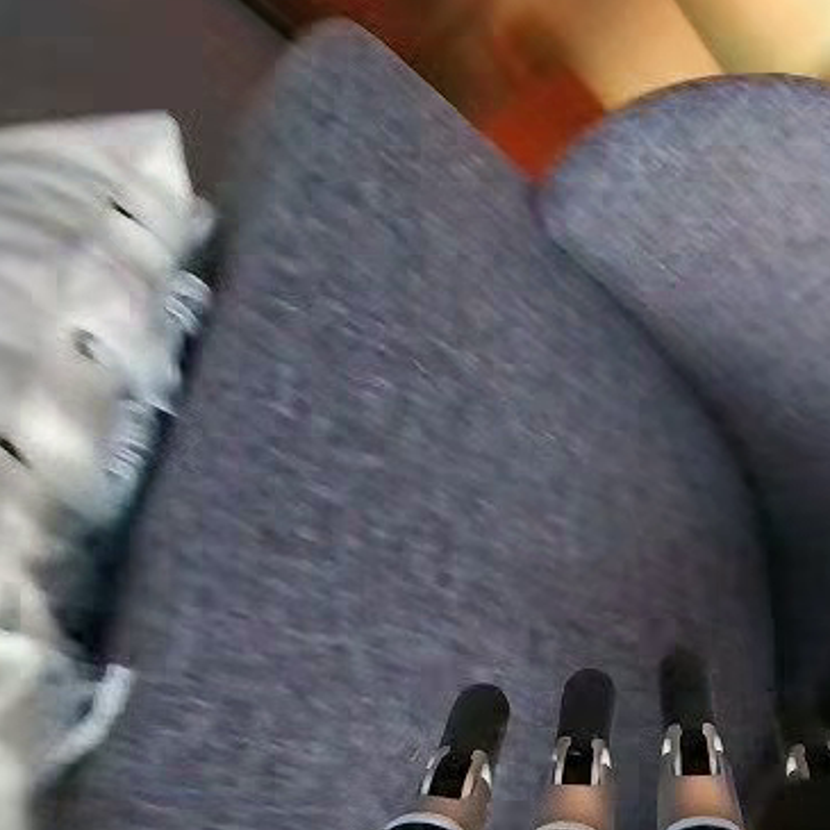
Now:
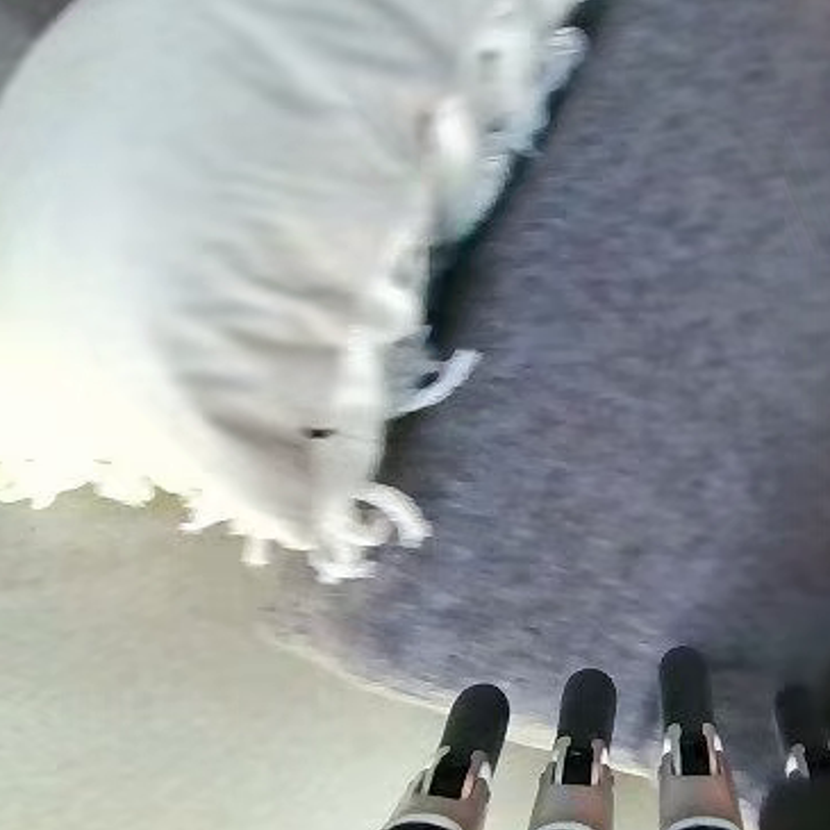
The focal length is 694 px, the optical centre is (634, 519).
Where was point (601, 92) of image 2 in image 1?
[234, 332]
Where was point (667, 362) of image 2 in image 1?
[383, 578]
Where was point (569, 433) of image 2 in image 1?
[274, 708]
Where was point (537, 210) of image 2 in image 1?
[181, 475]
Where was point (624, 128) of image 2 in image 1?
[259, 361]
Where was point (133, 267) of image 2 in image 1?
out of view
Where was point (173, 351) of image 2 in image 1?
out of view
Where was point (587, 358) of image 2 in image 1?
[279, 615]
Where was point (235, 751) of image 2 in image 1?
out of view
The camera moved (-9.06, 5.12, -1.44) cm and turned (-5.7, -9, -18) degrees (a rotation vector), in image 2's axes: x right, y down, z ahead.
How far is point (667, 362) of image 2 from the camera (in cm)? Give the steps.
Same point in image 1: (383, 578)
Lens distortion: small
Without the rotation = (383, 578) rotated by (5.7, 9, 18) degrees = (504, 448)
Parallax in x = 504 − 667 = -163 px
Pixels from centre = 504 − 634 = -130 px
Depth = (focal length × move right − pixels from centre × move ahead) / parallax = (694 × (-9.06) − (-130) × (-1.44)) / (-163) = (-6287.64 − 187.2) / (-163) = -6474.84 / (-163) = 39.7 cm
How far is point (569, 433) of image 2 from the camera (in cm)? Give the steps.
Same point in image 1: (274, 708)
Lens distortion: small
Without the rotation = (274, 708) rotated by (5.7, 9, 18) degrees = (379, 533)
Parallax in x = 379 − 569 = -190 px
Pixels from centre = 379 − 634 = -255 px
Depth = (focal length × move right − pixels from centre × move ahead) / parallax = (694 × (-9.06) − (-255) × (-1.44)) / (-190) = (-6287.64 − 367.2) / (-190) = -6654.84 / (-190) = 35.0 cm
